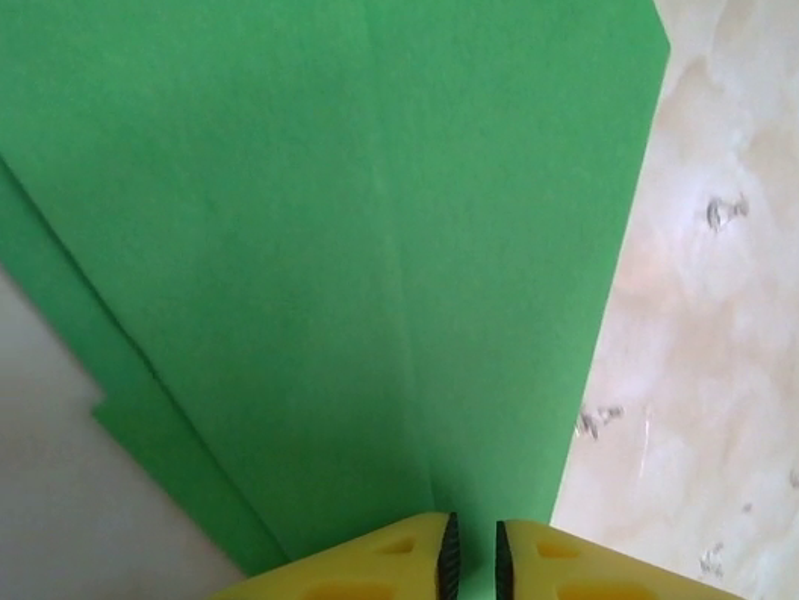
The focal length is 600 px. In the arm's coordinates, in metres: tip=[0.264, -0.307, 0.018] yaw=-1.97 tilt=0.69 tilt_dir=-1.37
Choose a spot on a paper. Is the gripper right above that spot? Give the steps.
Paper: at (347, 234)
Going straight down, the gripper lands at: (468, 540)
Offset right in the image ≈ -0.020 m
Offset up in the image ≈ 0.048 m
Image right, in the arm's axes = (cos(yaw), sin(yaw)) = (cos(-1.97), sin(-1.97)) = (-0.389, -0.921)
Image up, in the arm's axes = (-sin(yaw), cos(yaw)) = (0.921, -0.389)
Move = offset right * image right + offset up * image up = -0.020 * (-0.389, -0.921) + 0.048 * (0.921, -0.389) = (0.052, 0.000) m
New position = tip + move = (0.264, -0.307) + (0.052, 0.000) = (0.316, -0.307) m
Length of the move = sqrt(0.052^2 + 0.000^2) = 0.052 m
Lined up (within 0.02 m)? 0.052 >= 0.02, so no
